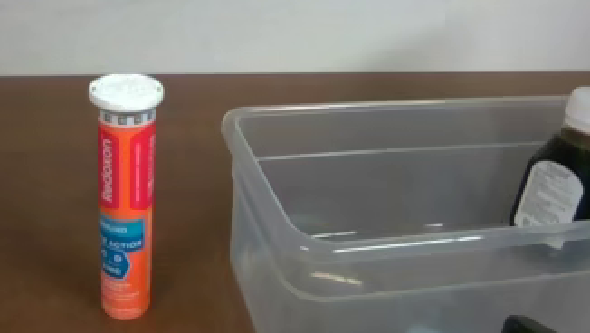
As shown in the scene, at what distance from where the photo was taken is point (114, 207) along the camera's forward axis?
28.5 centimetres

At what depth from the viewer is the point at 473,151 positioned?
0.41m

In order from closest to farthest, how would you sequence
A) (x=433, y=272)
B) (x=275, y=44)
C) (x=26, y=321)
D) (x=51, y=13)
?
(x=433, y=272)
(x=26, y=321)
(x=51, y=13)
(x=275, y=44)

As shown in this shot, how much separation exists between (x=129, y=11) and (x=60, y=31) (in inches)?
2.86

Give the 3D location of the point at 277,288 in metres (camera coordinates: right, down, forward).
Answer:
(-0.009, 0.057, 0.280)

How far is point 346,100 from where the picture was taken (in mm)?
628

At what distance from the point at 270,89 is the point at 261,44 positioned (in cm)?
5.7

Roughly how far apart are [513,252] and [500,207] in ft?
0.55

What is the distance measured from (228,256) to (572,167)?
8.78 inches

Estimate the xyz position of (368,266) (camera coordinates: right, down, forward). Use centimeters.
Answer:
(3.0, 4.3, 26.3)

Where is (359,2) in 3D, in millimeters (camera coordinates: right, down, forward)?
(68, -181, 657)

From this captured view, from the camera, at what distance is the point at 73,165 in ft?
1.47

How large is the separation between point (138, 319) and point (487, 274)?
18.4cm

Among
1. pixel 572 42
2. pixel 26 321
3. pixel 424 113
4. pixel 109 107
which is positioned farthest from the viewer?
pixel 572 42

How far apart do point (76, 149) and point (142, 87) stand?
0.23 meters

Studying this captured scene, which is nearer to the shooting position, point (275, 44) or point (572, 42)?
point (275, 44)

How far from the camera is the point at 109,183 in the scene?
0.909 feet

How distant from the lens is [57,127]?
493 mm

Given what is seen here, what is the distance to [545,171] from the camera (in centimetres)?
40.1

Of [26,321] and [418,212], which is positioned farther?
[418,212]

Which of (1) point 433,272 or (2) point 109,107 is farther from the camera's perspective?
(1) point 433,272

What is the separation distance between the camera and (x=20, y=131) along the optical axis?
0.48m

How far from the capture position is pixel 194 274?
14.35 inches
